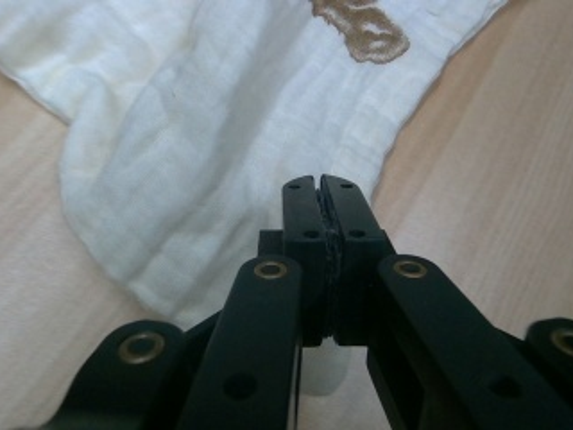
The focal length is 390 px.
- the cloth near (x=206, y=115) distance from viewpoint: 128 millimeters.
- nearer to lens (pixel (x=289, y=291) / pixel (x=471, y=119)): Pixel (x=289, y=291).
- 3D distance between pixel (x=430, y=25) and the cloth near (x=206, y=115): 102 millimeters.
